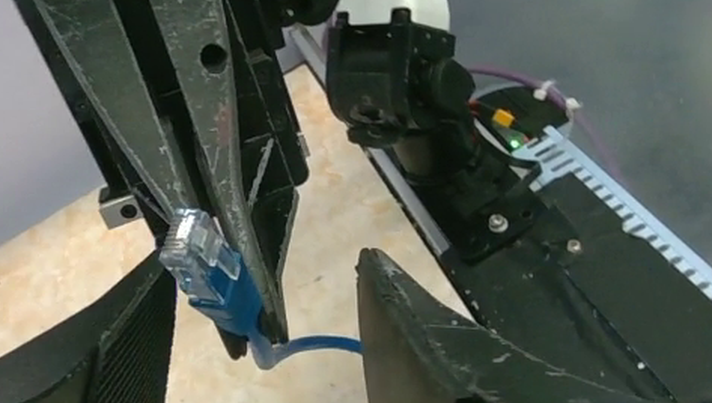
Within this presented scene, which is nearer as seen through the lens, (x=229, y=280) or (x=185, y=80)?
(x=229, y=280)

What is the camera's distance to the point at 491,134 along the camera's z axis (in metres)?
0.549

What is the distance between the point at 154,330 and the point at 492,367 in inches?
2.20

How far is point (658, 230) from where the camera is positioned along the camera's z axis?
0.443 m

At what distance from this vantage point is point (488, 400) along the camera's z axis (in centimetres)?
6.8

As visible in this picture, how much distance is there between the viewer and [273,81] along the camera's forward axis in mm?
218

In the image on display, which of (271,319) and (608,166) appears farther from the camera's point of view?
(608,166)

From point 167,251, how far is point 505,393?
77mm

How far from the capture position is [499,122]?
21.76 inches

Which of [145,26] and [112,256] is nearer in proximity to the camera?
[145,26]

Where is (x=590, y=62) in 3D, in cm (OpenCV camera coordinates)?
(18.9, -11.5, 55.9)

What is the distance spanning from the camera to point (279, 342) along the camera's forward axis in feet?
0.549

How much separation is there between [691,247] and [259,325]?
349 mm

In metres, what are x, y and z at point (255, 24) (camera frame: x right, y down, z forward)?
(-0.035, -0.061, 0.219)

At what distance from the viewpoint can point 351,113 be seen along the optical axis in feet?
1.470

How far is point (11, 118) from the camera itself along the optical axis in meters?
0.690

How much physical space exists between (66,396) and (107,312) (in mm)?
34
